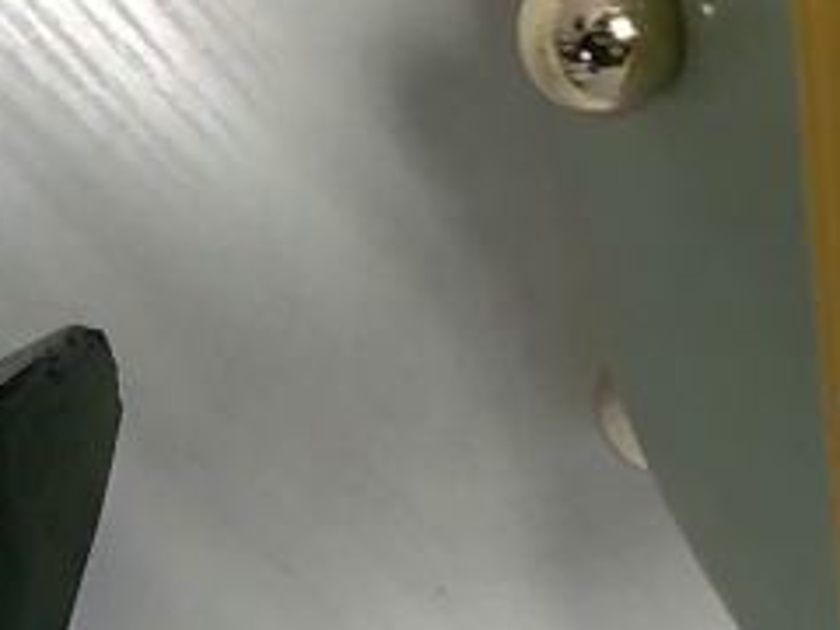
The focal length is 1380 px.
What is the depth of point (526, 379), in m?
0.26
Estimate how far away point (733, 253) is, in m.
0.19
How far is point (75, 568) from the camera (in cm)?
13.8
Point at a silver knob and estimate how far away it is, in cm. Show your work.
Location: (600, 22)
Edge pixels: (519, 33), (680, 33)
Size in pixels = 680 - 519 = 161 px
Actual size: about 2.2 cm
Depth = focal length * actual size / size in pixels = 1380 * 2.2 / 161 = 18.9 cm
